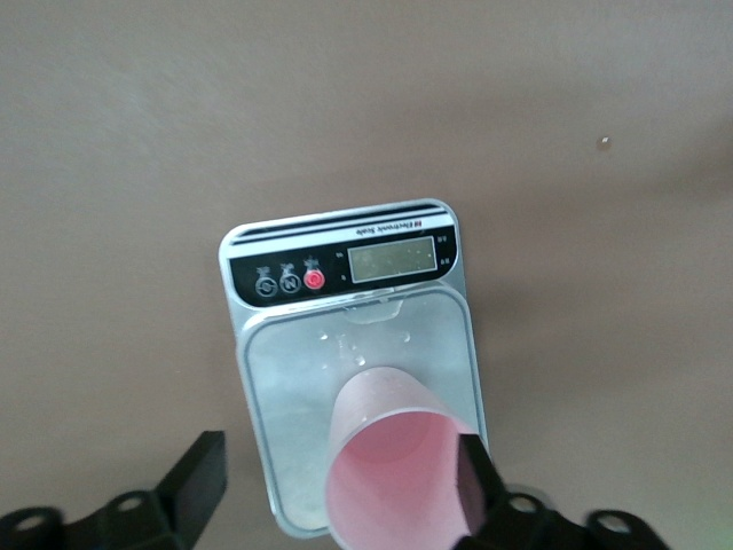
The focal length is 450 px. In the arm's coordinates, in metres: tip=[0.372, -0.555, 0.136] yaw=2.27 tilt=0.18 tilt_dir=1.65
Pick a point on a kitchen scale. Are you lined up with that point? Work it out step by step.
Kitchen scale: at (286, 379)
Where the gripper would land: (327, 351)
Error right in the image ≈ -0.024 m
Error up in the image ≈ -0.016 m
Image right, in the arm's axes = (cos(yaw), sin(yaw)) = (cos(2.27), sin(2.27)) = (-0.644, 0.765)
Image up, in the arm's axes = (-sin(yaw), cos(yaw)) = (-0.765, -0.644)
Move = error right · image right + error up · image up = -0.024 · (-0.644, 0.765) + (-0.016) · (-0.765, -0.644) = (0.028, -0.008) m
New position = tip + move = (0.372, -0.555) + (0.028, -0.008) = (0.400, -0.563) m
Distance to move = √(0.028² + (-0.008)²) = 0.029 m
Lined up (within 0.02 m)? 0.029 ≥ 0.02, so no
